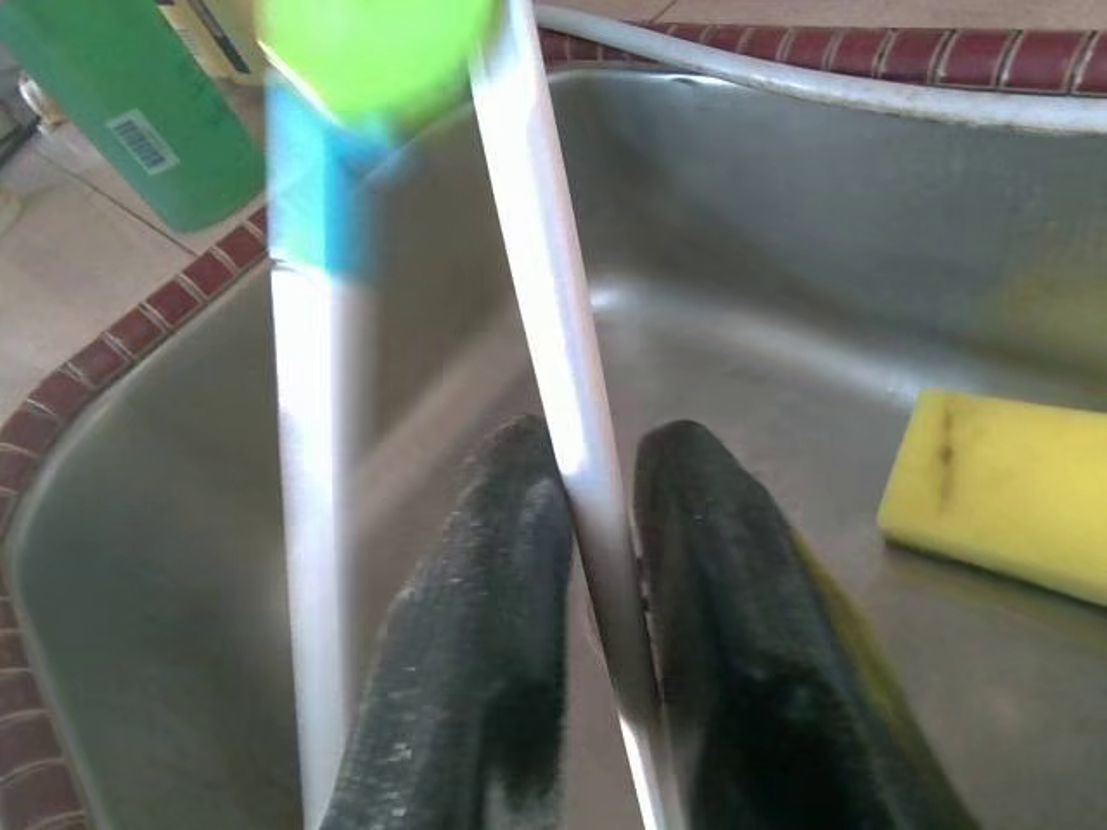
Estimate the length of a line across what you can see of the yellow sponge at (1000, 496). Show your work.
Physical span ≈ 6.7 cm
Endpoints: (990, 570), (1015, 401)
Span in pixels = sqrt((1015 - 990)^2 + (570 - 401)^2) = 171 px
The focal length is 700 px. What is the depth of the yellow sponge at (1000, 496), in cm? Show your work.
Distance = focal length * physical span / span in pixels = 700 * 6.7 / 171 = 27.4 cm
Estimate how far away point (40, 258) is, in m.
0.356
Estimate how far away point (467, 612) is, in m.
0.061
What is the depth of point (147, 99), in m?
0.291
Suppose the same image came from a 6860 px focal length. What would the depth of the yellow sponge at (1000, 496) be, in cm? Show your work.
Distance = focal length * physical span / span in pixels = 6860 * 6.7 / 171 = 268.8 cm
